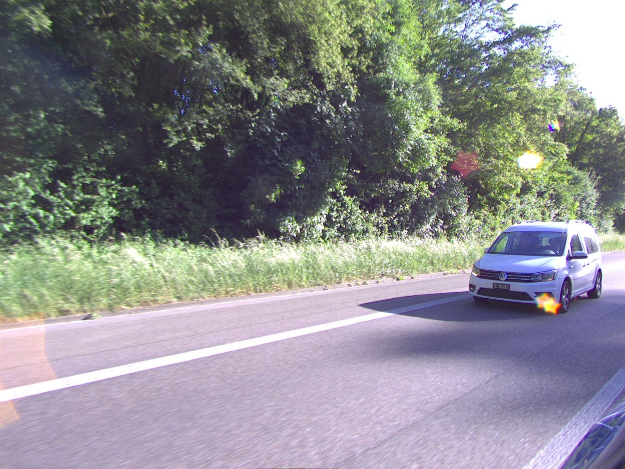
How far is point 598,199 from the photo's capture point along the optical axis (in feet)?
141

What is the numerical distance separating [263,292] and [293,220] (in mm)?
6570

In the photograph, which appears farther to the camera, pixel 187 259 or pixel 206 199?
pixel 206 199

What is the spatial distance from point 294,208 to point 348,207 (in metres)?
4.35

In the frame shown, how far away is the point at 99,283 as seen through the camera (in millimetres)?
7181

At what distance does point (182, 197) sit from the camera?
1205 centimetres

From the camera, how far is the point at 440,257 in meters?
15.1

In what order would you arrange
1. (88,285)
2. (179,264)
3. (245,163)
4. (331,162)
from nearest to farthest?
(88,285) → (179,264) → (245,163) → (331,162)

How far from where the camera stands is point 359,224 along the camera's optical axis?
16901 millimetres

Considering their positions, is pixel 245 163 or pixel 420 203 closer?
pixel 245 163

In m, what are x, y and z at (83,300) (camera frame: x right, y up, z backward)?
(-4.12, -1.14, -6.84)

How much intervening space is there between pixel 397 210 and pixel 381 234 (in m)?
1.95

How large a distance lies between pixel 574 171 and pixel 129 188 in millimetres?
45949

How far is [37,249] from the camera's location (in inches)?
359

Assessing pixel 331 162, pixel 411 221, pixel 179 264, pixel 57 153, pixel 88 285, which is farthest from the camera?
pixel 411 221

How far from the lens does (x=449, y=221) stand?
22.5 meters

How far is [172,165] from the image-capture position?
11.4m

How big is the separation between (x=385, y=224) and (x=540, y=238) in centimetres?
866

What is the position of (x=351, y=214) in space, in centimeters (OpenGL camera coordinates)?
(162, 82, -1643)

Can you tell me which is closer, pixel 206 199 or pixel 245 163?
pixel 206 199

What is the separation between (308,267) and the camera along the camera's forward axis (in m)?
10.5

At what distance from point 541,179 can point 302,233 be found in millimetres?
26377

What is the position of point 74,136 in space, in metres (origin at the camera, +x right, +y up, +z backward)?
(-6.23, 2.48, -9.89)
